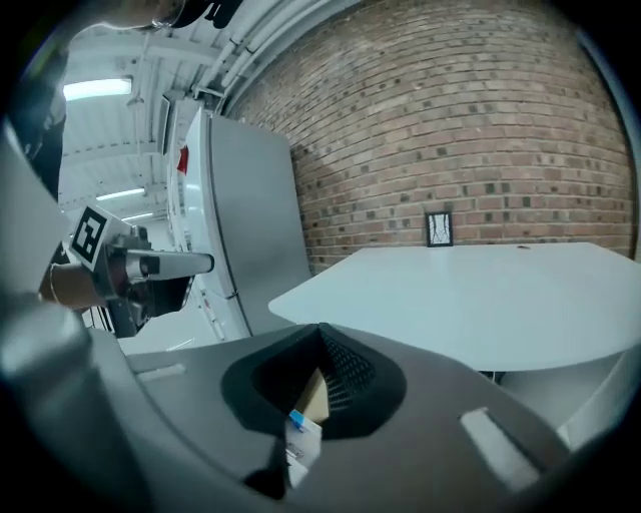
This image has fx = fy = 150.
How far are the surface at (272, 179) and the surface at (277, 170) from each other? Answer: It's about 76 mm.
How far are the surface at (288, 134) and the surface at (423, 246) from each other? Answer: It's about 1106 mm.
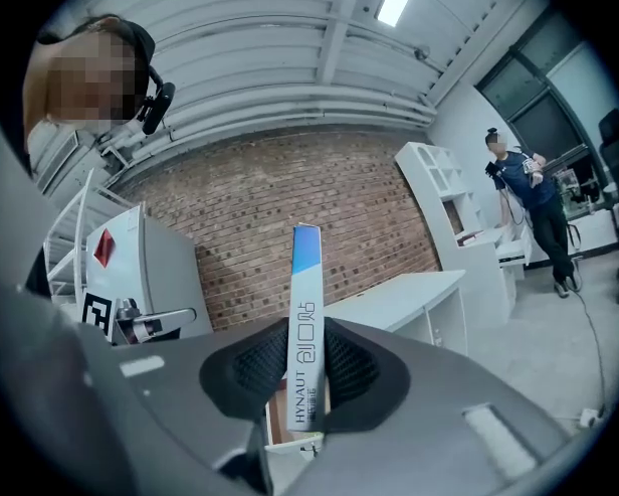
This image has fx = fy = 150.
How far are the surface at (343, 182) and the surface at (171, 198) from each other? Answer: It's about 1628 mm.
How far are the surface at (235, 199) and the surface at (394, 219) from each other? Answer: It's about 1465 mm.
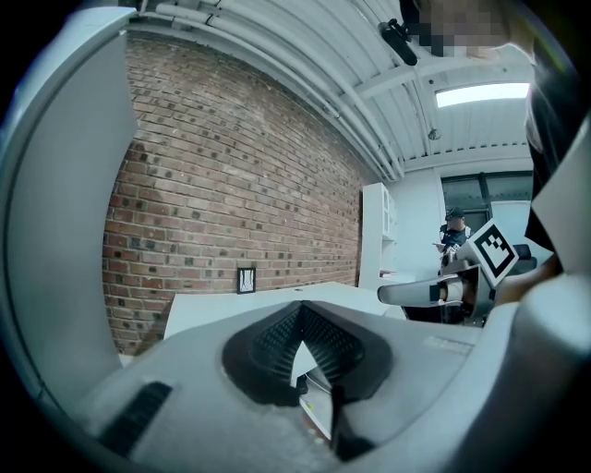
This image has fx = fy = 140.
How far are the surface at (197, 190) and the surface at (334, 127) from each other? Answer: It's about 1731 mm.
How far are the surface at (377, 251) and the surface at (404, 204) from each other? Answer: It's about 1549 mm.
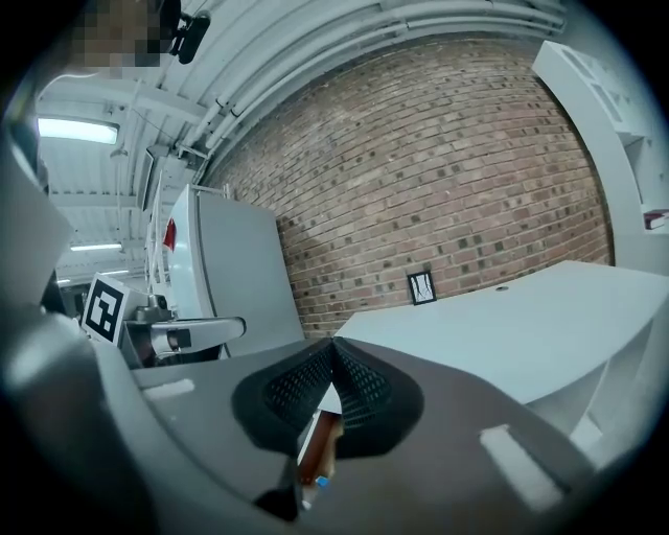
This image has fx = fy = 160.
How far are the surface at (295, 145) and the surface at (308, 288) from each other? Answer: It's about 1022 mm.
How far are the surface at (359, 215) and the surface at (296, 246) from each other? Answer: It's about 456 mm.
